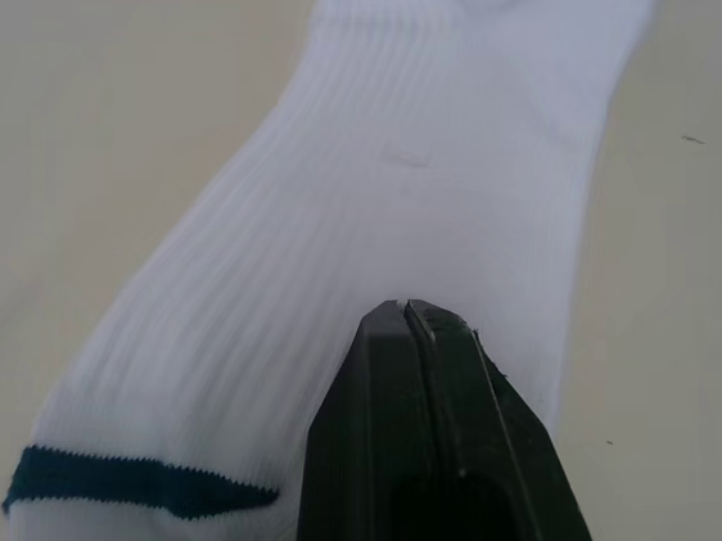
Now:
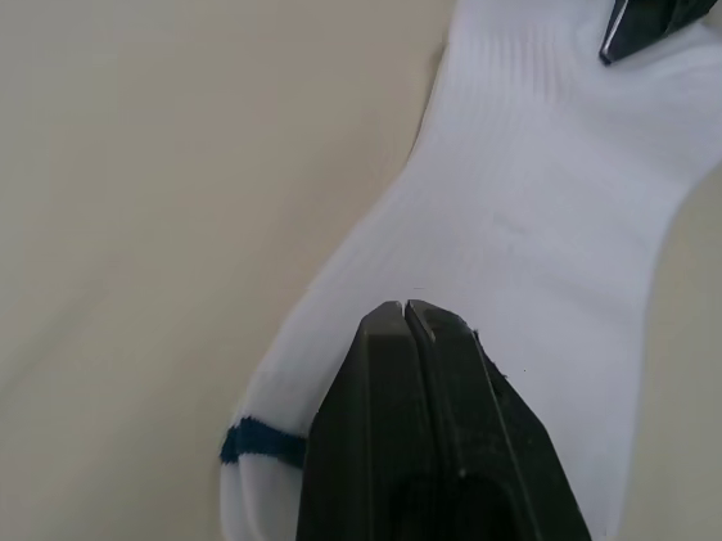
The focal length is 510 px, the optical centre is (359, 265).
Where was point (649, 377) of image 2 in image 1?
[580, 318]
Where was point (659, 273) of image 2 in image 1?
[587, 201]
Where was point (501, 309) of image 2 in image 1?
[398, 263]
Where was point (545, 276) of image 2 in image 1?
[449, 220]
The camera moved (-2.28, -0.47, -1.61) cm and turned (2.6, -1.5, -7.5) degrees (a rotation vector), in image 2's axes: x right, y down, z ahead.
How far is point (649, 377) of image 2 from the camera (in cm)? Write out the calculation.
In image 1: (580, 318)
Lens distortion: small
Corrected for the turn = (580, 318) rotated by (-2.6, 1.5, 7.5) degrees = (587, 372)
Shift in x = 587 − 649 = -62 px
Pixels from centre = 587 − 359 = 228 px
Depth = (focal length × move right − pixels from centre × move ahead) / shift = (510 × (-2.28) − 228 × (-1.61)) / (-62) = (-1162.8 − (-367.08)) / (-62) = -795.72 / (-62) = 12.8 cm
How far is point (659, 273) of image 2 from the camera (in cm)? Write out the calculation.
In image 1: (587, 201)
Lens distortion: small
Corrected for the turn = (587, 201) rotated by (-2.6, 1.5, 7.5) degrees = (607, 255)
Shift in x = 607 − 659 = -52 px
Pixels from centre = 607 − 359 = 248 px
Depth = (focal length × move right − pixels from centre × move ahead) / shift = (510 × (-2.28) − 248 × (-1.61)) / (-52) = (-1162.8 − (-399.28)) / (-52) = -763.52 / (-52) = 14.7 cm
